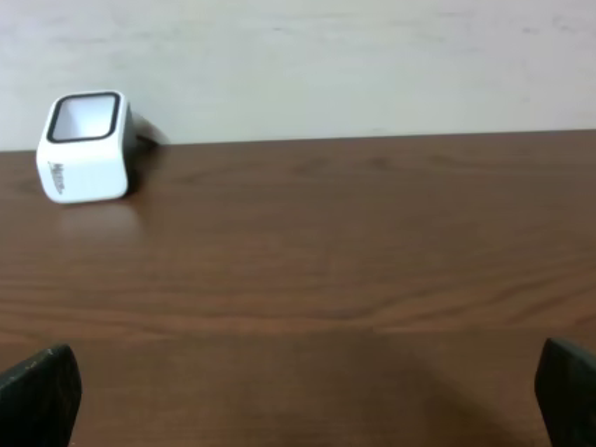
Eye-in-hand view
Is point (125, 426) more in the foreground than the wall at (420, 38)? Yes
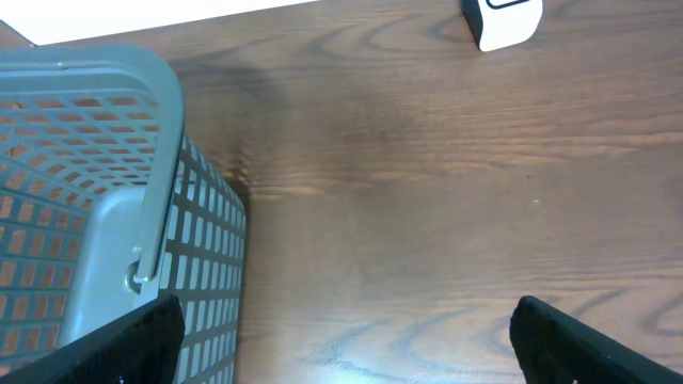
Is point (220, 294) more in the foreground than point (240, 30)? Yes
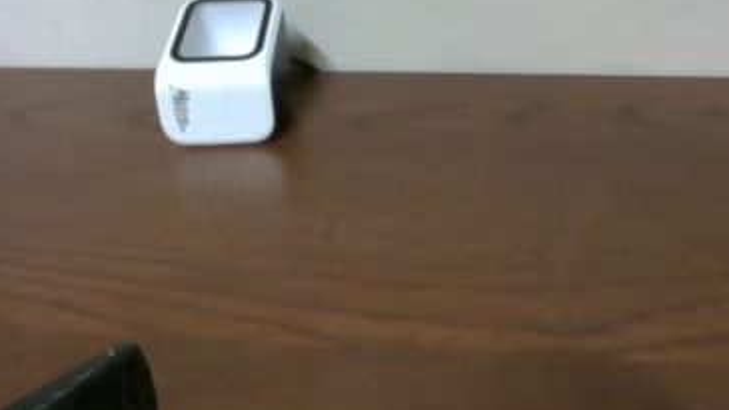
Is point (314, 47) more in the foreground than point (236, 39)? No
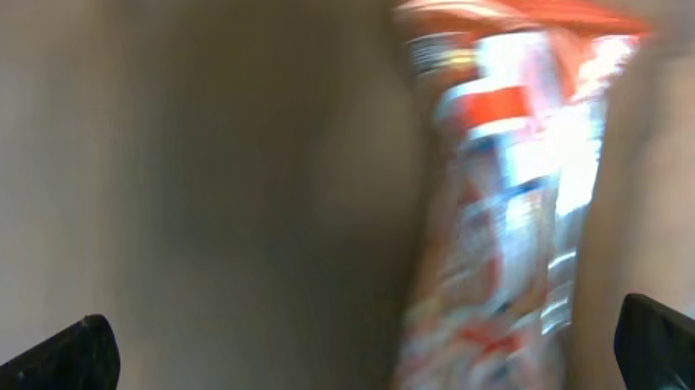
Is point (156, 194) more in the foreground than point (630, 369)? No
